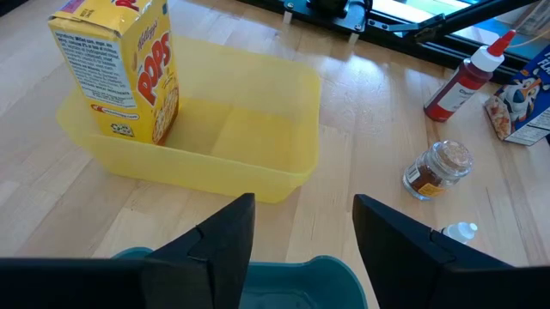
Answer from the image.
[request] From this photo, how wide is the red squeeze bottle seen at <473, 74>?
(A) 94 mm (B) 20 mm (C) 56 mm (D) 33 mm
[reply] (D)
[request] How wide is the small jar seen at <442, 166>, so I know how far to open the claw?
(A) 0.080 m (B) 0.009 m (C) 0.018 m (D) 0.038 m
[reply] (D)
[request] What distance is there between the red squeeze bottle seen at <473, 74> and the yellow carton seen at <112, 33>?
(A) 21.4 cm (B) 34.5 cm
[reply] (B)
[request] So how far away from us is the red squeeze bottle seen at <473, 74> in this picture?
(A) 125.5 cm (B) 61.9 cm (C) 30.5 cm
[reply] (C)
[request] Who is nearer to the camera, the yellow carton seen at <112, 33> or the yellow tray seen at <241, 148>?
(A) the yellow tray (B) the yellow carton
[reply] (B)
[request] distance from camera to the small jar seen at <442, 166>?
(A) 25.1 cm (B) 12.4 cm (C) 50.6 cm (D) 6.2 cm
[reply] (A)
